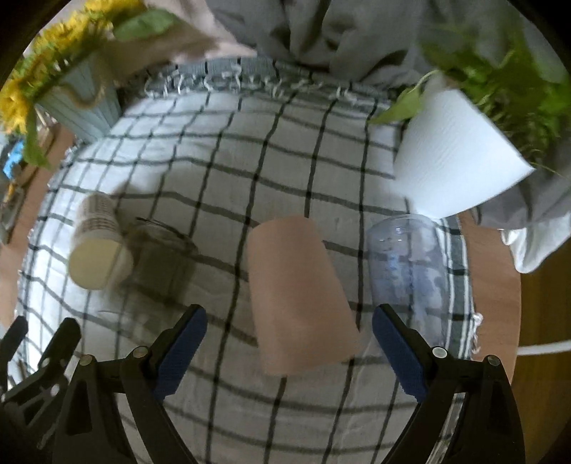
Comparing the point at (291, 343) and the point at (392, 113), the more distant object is the point at (392, 113).
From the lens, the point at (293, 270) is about 13.8 centimeters away.
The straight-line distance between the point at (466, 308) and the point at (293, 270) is 22.7 centimeters.
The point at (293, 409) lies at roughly 15.5 centimeters from the camera.
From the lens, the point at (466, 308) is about 18.8 centimeters away.
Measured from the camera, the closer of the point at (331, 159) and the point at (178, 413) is the point at (178, 413).
